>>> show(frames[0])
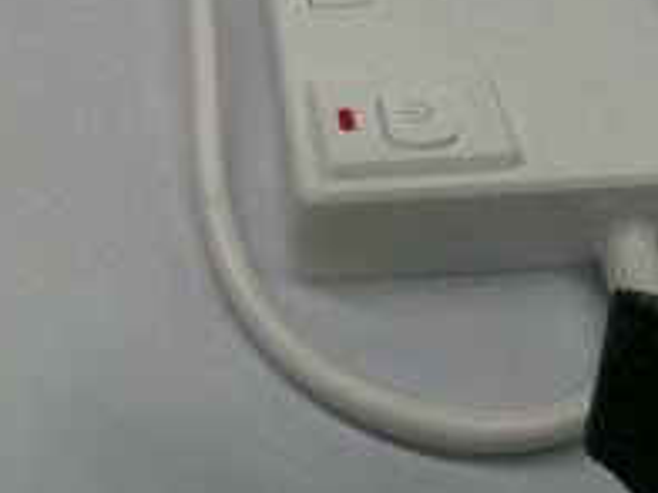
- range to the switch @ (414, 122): 15cm
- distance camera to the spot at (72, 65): 20cm
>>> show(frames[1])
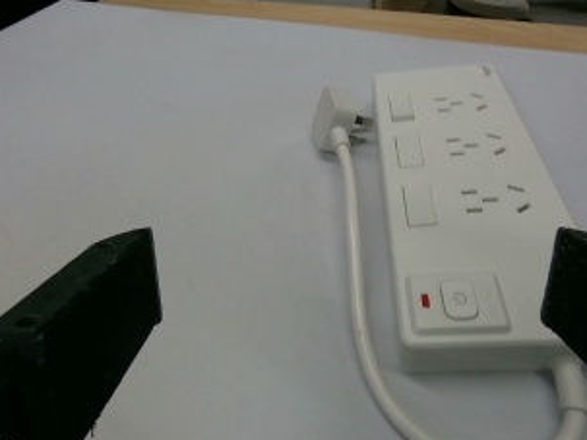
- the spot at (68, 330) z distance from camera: 7cm
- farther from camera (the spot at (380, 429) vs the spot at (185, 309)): the spot at (185, 309)
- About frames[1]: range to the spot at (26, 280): 26cm
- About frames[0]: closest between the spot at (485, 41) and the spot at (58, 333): the spot at (58, 333)
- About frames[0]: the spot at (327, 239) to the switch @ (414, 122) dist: 3cm
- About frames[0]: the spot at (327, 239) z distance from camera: 15cm
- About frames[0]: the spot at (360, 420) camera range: 14cm
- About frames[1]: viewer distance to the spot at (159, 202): 29cm
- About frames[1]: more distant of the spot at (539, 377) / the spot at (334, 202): the spot at (334, 202)
